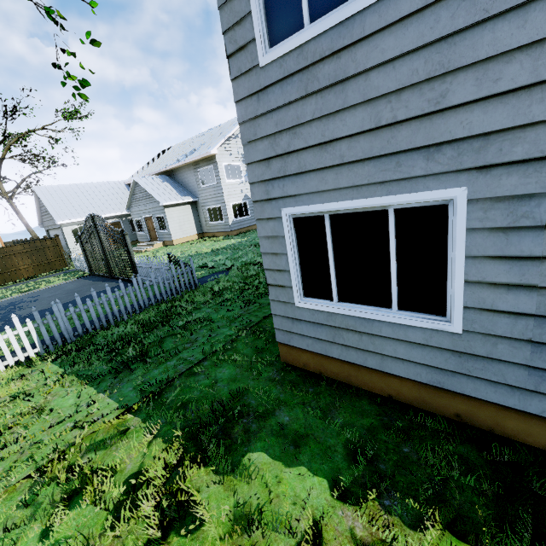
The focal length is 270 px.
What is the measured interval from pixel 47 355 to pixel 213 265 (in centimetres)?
774

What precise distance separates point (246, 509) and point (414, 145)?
3.69m

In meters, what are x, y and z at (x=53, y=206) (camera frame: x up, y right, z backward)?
(5.73, -18.81, -23.38)

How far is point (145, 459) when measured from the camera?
3.25 m

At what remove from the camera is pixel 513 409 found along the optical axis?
2.64 m

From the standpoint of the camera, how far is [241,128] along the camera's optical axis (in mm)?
3592

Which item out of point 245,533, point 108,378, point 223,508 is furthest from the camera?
point 108,378

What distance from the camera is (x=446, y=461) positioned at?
2686 millimetres

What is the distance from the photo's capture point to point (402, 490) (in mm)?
2477

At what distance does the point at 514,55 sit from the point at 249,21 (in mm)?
2607

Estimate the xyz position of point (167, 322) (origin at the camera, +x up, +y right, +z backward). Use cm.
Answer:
(-131, -281, -727)

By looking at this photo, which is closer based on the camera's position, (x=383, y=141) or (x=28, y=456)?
(x=383, y=141)

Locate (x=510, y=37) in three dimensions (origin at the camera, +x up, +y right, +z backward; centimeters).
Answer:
(164, 166, -190)

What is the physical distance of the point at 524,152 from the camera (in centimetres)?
204

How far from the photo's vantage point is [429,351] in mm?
2961

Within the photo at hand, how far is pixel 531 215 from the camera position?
2.12m

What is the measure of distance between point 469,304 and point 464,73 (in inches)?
75.8

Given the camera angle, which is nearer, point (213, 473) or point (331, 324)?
point (213, 473)

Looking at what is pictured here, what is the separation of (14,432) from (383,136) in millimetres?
6309

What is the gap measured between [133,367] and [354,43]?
596 centimetres

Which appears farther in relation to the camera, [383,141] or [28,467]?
[28,467]

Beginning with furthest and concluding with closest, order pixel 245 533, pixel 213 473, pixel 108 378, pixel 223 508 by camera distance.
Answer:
pixel 108 378
pixel 213 473
pixel 223 508
pixel 245 533

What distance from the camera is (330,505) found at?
2480mm
